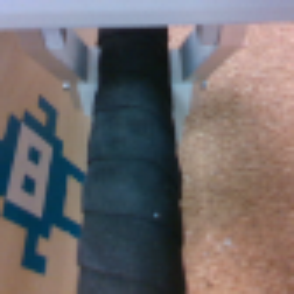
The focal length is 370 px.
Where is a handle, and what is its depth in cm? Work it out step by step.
Pixel: (131, 176)
Edges: (89, 161), (176, 161)
Apparent size = 176 - 89 = 87 px
Actual size ≈ 2.8 cm
Depth = focal length · actual size / apparent size = 370 · 2.8 / 87 = 11.9 cm
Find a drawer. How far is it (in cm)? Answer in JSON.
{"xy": [36, 106], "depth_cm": 15.2}
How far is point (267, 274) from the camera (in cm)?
22.5
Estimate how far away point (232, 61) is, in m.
0.319
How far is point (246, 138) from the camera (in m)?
0.276
